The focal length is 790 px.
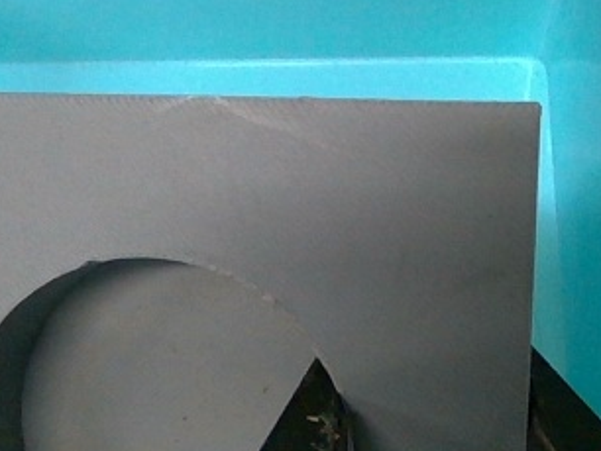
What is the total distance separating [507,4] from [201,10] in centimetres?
12.3

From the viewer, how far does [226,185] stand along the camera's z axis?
89 mm

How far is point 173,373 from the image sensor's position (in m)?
0.104

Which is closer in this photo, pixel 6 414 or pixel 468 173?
pixel 468 173

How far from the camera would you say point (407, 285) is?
0.279 feet

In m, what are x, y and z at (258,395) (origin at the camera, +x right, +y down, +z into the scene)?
(-0.005, 0.022, 0.102)

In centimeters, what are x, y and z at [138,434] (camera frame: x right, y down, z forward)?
(-2.1, 2.8, 10.6)

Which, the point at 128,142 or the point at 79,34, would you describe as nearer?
the point at 128,142

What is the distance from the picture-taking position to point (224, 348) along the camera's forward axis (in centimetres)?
10.2

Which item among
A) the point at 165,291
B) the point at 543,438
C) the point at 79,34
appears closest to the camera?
the point at 543,438

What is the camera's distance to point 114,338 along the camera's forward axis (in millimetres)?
105

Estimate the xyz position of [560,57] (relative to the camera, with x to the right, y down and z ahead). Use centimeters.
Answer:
(10.0, -6.4, 29.3)

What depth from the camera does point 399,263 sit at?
0.279 feet

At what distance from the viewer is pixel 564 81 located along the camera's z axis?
28.1cm

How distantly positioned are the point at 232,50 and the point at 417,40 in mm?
80

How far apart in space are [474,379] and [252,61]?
0.276 meters

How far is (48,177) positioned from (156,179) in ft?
0.043

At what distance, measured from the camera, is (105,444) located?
0.107m

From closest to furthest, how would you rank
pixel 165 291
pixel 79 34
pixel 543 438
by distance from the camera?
pixel 543 438, pixel 165 291, pixel 79 34

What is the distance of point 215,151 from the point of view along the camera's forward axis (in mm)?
89

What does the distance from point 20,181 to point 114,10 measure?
0.823 feet

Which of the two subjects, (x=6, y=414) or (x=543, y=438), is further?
(x=6, y=414)

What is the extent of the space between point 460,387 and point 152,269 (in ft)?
0.139
